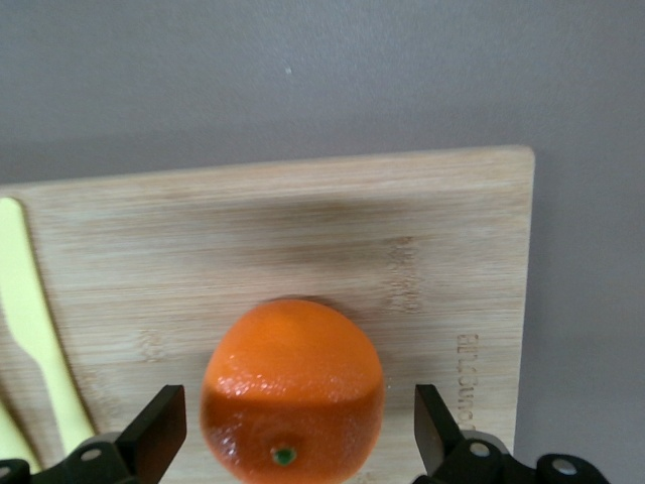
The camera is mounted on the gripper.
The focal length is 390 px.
* **proximity winner the orange @ (x=292, y=388) vs the wooden cutting board @ (x=302, y=262):** orange
* **the surface at (x=361, y=225) distance to camera (inches):** 6.6
* **depth at the surface at (x=376, y=84) (inches):** 6.5
* **camera range to the surface at (x=127, y=77) (inches):** 6.6
* **the surface at (x=467, y=301) distance from viewpoint (inches):** 7.0
